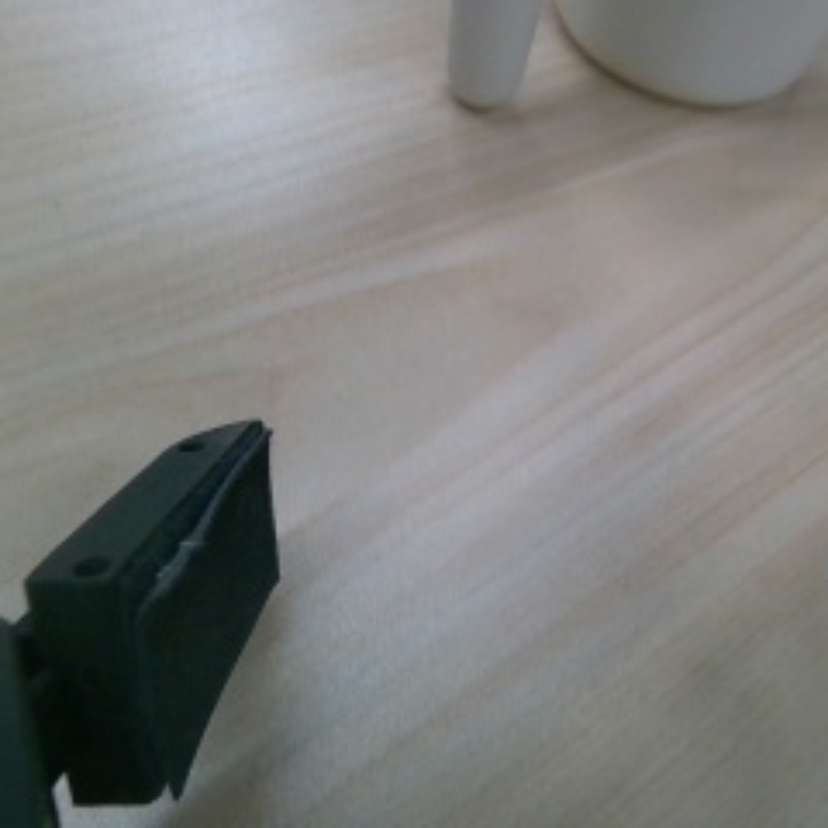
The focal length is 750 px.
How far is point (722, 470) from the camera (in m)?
0.137
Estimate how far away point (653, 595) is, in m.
0.123
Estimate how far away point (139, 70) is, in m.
0.161
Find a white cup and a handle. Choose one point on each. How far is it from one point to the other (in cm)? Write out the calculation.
White cup: pixel (712, 53), depth ≈ 16.9 cm
Handle: pixel (491, 39), depth ≈ 15.4 cm
Offset across the image ≈ 5.0 cm
Depth offset = 16.9 - 15.4 = 1.5 cm
Distance = √(offset across the image² + depth offset²) = √(5.0² + 1.5²) = 5.2 cm
